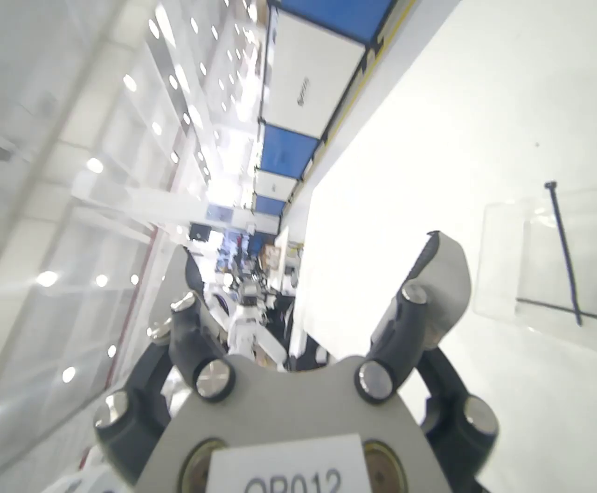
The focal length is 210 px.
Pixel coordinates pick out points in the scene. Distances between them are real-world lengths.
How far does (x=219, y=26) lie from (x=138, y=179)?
3726mm

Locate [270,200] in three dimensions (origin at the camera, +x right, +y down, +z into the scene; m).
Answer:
(-0.857, -0.705, 4.707)

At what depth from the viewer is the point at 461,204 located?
24.5 centimetres

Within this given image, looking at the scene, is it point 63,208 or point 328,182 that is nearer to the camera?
point 328,182

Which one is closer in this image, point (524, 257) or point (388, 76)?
point (524, 257)

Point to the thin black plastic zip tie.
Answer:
(566, 253)

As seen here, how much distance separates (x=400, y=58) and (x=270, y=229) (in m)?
3.970

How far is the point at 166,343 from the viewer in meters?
0.078

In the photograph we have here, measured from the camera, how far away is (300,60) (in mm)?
2023

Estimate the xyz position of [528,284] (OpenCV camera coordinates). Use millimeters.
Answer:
(182, 43, 172)

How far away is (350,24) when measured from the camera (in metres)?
1.710

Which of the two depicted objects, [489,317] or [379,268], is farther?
[379,268]

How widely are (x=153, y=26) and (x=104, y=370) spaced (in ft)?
21.461

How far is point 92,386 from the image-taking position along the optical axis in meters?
3.944

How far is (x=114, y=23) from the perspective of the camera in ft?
10.214

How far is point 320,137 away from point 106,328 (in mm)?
5491

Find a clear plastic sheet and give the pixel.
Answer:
[509,252]

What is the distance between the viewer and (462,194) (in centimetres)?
24.6

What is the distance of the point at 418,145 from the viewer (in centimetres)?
34.0
